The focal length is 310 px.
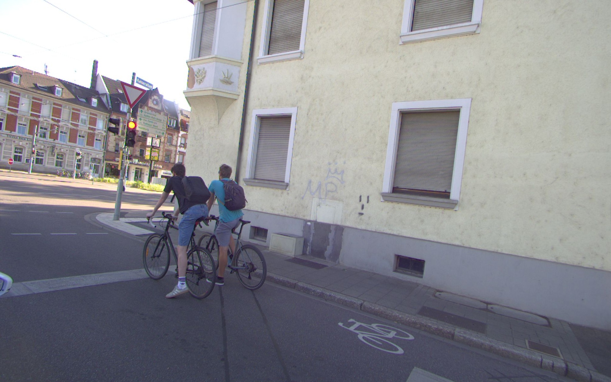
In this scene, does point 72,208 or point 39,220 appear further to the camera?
point 72,208

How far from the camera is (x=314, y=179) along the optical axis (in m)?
7.76

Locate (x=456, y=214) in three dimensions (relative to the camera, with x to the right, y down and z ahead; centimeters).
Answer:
(288, 27, 607)

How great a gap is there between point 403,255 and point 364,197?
1459 millimetres

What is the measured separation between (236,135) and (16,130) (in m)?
53.1

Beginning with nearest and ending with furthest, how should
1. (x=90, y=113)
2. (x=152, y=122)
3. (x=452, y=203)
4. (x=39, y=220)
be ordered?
(x=452, y=203) → (x=39, y=220) → (x=152, y=122) → (x=90, y=113)

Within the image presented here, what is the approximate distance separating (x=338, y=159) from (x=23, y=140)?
185ft

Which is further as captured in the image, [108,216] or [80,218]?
[108,216]

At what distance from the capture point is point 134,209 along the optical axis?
14481 millimetres

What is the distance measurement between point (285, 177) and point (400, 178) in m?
3.04

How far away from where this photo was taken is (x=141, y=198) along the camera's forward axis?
2198 cm

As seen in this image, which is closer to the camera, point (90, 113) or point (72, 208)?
point (72, 208)

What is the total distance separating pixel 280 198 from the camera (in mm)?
8267

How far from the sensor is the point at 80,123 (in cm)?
5115

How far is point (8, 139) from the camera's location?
43.7 meters

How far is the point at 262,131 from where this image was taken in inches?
351

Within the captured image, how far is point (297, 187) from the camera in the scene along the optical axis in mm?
8007

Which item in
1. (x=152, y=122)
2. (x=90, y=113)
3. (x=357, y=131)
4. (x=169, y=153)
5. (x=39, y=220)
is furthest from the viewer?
(x=169, y=153)

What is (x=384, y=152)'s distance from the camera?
685 cm

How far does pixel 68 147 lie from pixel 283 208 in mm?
56357

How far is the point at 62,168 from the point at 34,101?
9.90 metres

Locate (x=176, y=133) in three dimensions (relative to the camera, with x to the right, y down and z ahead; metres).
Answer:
(-27.40, -13.38, 65.82)

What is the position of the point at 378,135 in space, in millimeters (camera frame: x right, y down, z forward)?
(1584, -1365, 6933)
